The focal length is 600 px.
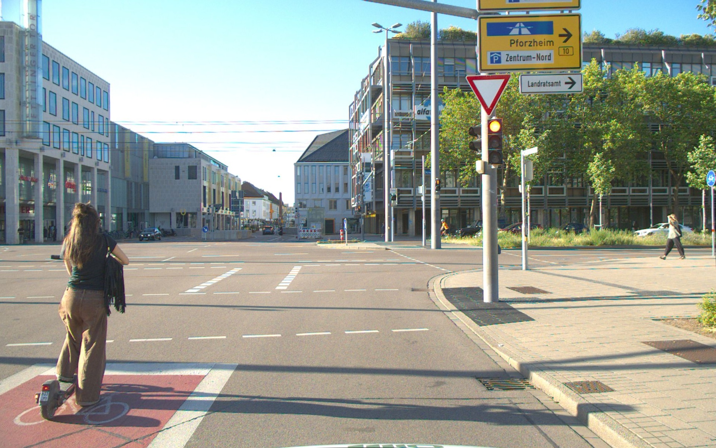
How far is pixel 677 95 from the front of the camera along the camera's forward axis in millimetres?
57357

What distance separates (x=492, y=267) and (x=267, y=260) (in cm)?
864

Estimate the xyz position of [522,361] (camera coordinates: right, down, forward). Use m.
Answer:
(1.71, 1.45, 6.51)

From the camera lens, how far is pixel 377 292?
41.7 ft

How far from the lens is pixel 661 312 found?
9.26m

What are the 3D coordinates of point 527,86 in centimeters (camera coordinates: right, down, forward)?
(301, -235, 1106)

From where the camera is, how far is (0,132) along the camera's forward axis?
60.2 m

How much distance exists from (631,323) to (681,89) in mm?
58274

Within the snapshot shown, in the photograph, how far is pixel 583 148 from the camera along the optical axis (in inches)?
2294

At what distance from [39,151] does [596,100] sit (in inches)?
2294

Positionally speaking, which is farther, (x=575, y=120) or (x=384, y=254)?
(x=575, y=120)

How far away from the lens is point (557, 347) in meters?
7.19

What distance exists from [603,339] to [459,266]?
13049 mm

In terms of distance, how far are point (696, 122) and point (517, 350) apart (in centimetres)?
6257

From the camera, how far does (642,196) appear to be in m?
69.1

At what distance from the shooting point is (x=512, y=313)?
972cm

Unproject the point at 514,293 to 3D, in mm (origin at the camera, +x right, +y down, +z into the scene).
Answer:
(3122, 1448, 12522)

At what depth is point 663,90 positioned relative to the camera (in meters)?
55.6

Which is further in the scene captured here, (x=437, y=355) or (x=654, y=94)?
(x=654, y=94)

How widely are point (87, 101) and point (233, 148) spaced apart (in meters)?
51.5

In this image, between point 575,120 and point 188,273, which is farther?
point 575,120

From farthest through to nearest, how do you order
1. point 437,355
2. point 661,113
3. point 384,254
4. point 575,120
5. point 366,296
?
point 661,113, point 575,120, point 384,254, point 366,296, point 437,355

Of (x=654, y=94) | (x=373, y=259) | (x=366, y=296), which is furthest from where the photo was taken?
(x=654, y=94)
